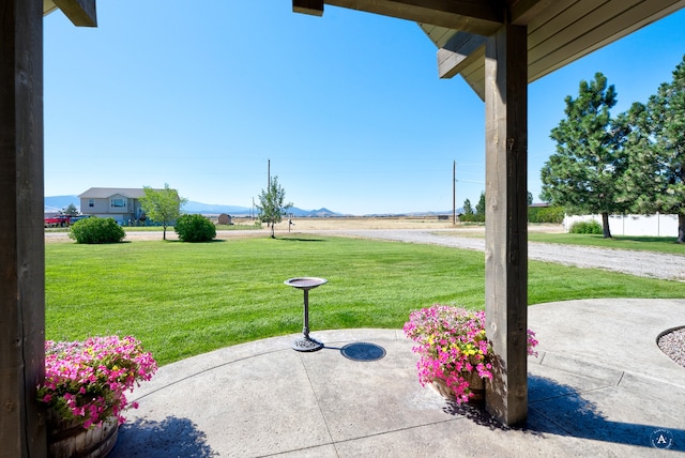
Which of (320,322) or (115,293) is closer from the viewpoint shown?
(320,322)

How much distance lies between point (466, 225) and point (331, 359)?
1740 inches

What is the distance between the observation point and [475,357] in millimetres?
2270

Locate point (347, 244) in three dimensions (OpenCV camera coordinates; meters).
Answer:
(0.26, 0.85, 16.81)

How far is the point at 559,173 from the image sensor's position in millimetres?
19641

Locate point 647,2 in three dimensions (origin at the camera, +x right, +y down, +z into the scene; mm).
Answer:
(1957, -1455, 1967)

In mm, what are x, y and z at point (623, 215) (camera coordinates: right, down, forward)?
(20427, -973, 22250)

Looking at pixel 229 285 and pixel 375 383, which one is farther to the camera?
pixel 229 285

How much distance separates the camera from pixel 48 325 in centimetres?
436

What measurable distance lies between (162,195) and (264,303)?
20.4 meters

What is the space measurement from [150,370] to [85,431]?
1.33 ft

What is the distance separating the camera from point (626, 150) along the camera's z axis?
17.9 meters

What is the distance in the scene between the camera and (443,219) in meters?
70.1

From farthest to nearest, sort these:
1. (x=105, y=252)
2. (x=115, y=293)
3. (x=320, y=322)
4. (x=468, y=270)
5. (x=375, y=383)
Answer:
(x=105, y=252), (x=468, y=270), (x=115, y=293), (x=320, y=322), (x=375, y=383)

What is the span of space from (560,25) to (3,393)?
4.04m

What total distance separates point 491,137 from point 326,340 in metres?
2.83

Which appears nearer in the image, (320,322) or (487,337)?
(487,337)

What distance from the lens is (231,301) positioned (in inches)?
225

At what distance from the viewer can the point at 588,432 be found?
6.85ft

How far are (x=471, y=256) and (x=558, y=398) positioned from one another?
384 inches

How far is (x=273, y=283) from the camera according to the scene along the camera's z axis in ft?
24.0

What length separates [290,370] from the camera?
2.98m

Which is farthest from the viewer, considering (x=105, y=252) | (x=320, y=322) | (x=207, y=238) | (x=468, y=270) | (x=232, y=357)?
(x=207, y=238)
